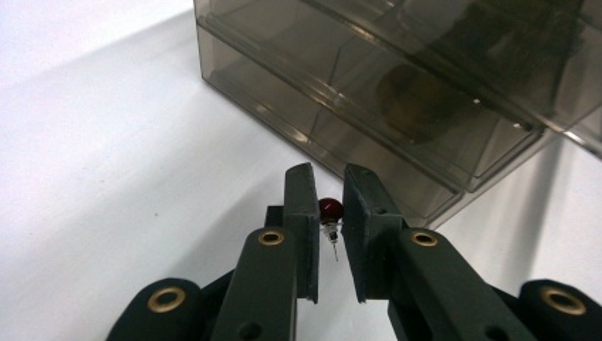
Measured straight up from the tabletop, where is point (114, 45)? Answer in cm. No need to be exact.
around 0 cm

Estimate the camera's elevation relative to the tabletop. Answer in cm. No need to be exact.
around 12 cm

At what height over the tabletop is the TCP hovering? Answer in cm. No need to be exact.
around 2 cm

